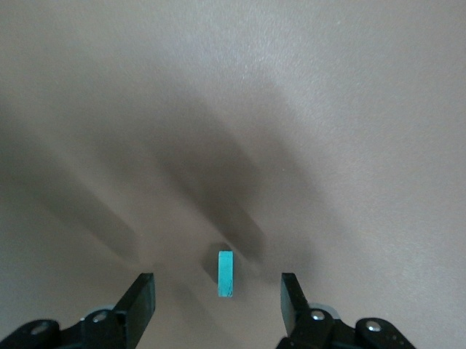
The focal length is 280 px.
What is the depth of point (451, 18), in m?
0.134
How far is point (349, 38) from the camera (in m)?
0.136
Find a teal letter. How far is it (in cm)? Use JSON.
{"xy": [226, 273], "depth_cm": 16.0}
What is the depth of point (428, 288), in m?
0.174
